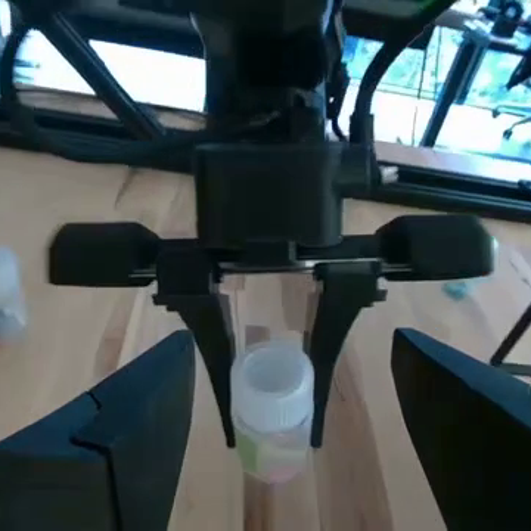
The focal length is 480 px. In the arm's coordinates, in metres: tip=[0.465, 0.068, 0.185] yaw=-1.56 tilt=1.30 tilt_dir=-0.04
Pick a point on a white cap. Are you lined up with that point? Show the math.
White cap: pixel (270, 375)
Where the gripper would land, going straight down: below the picture
Error right in the picture ~ 0.007 m
Error up in the picture ~ 0.050 m
Picture right, in the arm's axes = (cos(yaw), sin(yaw)) = (cos(-1.56), sin(-1.56)) = (0.011, -1.000)
Picture up, in the arm's axes = (-sin(yaw), cos(yaw)) = (1.000, 0.011)
Move = error right * picture right + error up * picture up = 0.007 * (0.011, -1.000) + 0.050 * (1.000, 0.011) = (0.050, -0.006) m
Target = tip + move = (0.465, 0.068) + (0.050, -0.006) = (0.515, 0.062) m
Length of the move = sqrt(0.050**2 + (-0.006)**2) = 0.050 m
Lined up (within 0.02 m)? 0.050 >= 0.02, so no
